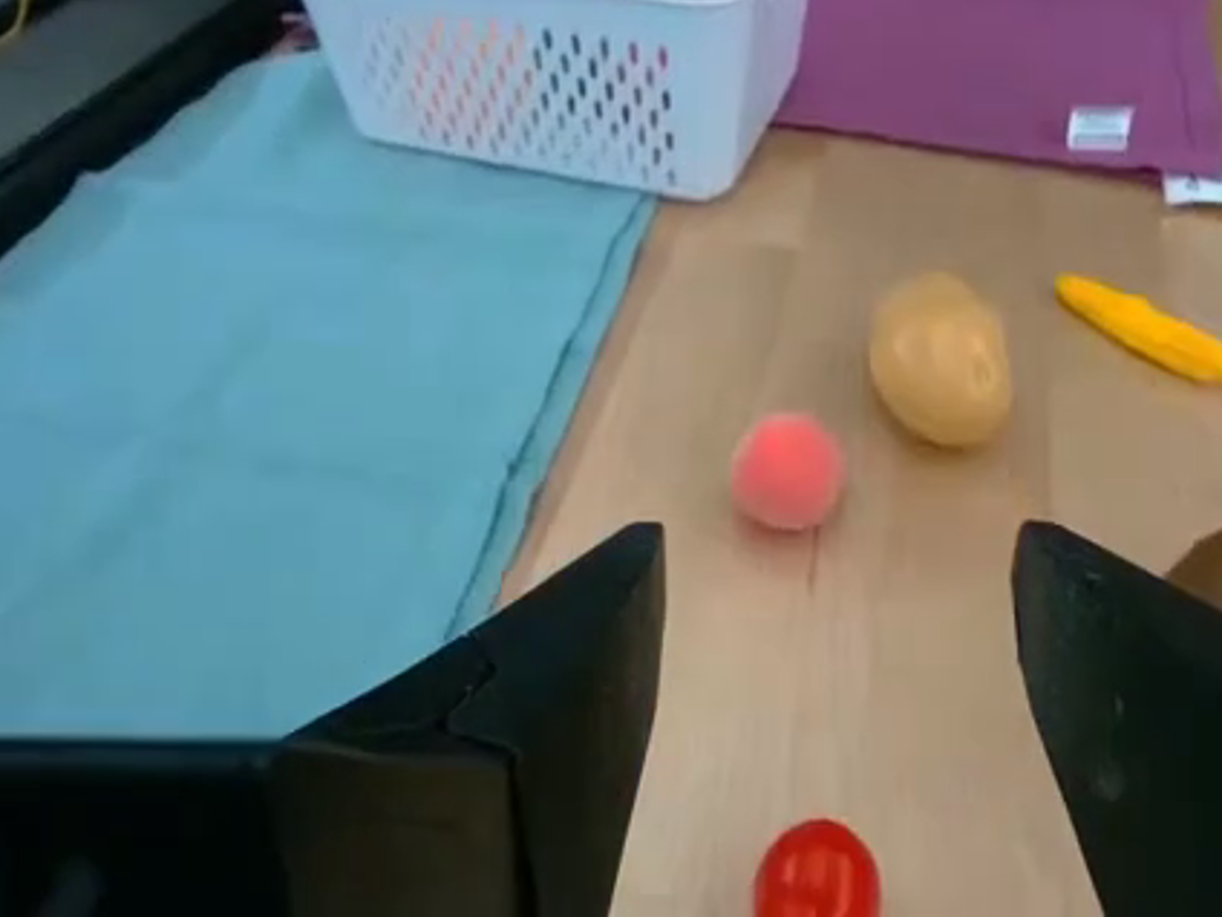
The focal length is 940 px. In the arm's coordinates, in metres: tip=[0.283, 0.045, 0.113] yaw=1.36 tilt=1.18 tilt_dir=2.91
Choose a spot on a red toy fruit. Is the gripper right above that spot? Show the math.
Red toy fruit: pixel (819, 872)
Where the gripper would land: (771, 897)
Error right in the picture: about 0.009 m
Error up in the picture: about 0.004 m
Picture right, in the arm's axes = (cos(yaw), sin(yaw)) = (cos(1.36), sin(1.36)) = (0.209, 0.978)
Picture up, in the arm's axes = (-sin(yaw), cos(yaw)) = (-0.978, 0.209)
Move = error right * picture right + error up * picture up = 0.009 * (0.209, 0.978) + 0.004 * (-0.978, 0.209) = (-0.002, 0.010) m
Goal = tip + move = (0.283, 0.045) + (-0.002, 0.010) = (0.281, 0.055) m
Length of the move = sqrt((-0.002)^2 + 0.010^2) = 0.010 m
Lined up (within 0.02 m)? 0.010 < 0.02, so yes
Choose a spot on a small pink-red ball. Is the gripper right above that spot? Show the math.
Small pink-red ball: pixel (785, 459)
Where the gripper would land: (771, 897)
Error right in the picture: about 0.005 m
Error up in the picture: about 0.104 m
Picture right, in the arm's axes = (cos(yaw), sin(yaw)) = (cos(1.36), sin(1.36)) = (0.209, 0.978)
Picture up, in the arm's axes = (-sin(yaw), cos(yaw)) = (-0.978, 0.209)
Move = error right * picture right + error up * picture up = 0.005 * (0.209, 0.978) + 0.104 * (-0.978, 0.209) = (-0.101, 0.027) m
Goal = tip + move = (0.283, 0.045) + (-0.101, 0.027) = (0.182, 0.072) m
Length of the move = sqrt((-0.101)^2 + 0.027^2) = 0.105 m
Lined up (within 0.02 m)? 0.105 >= 0.02, so no
